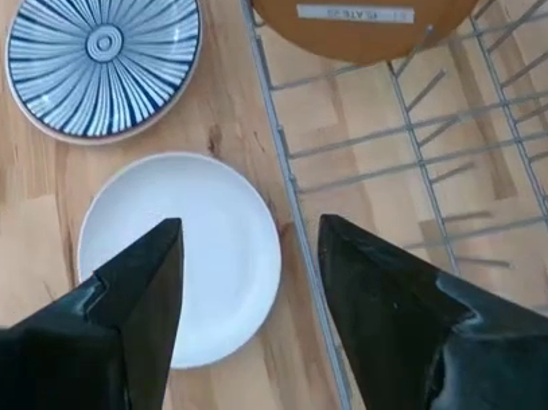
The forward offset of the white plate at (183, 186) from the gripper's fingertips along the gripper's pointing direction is 30.7cm.
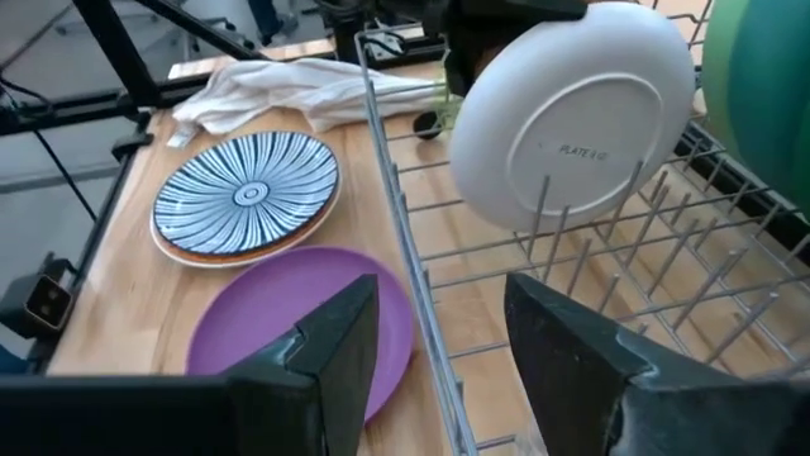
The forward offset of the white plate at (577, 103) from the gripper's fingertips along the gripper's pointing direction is 18.0cm.
